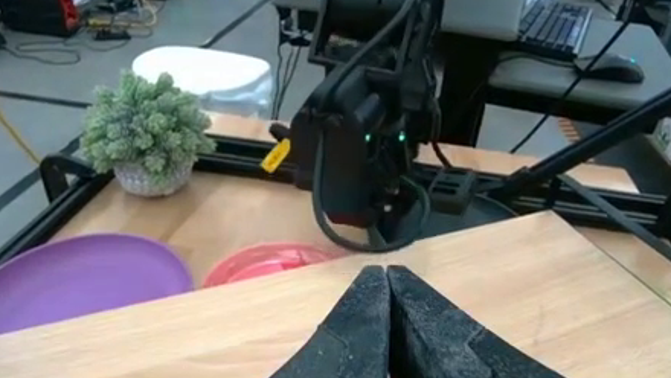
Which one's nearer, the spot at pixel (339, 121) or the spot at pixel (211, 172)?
The spot at pixel (339, 121).
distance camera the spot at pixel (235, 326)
27.4 cm.
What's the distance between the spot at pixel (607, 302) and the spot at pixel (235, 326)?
23.2 cm.
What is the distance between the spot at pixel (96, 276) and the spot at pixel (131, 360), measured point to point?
27.6 cm.
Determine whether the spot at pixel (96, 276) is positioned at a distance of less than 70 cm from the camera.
Yes.
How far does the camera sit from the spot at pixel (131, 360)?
25.1 cm.
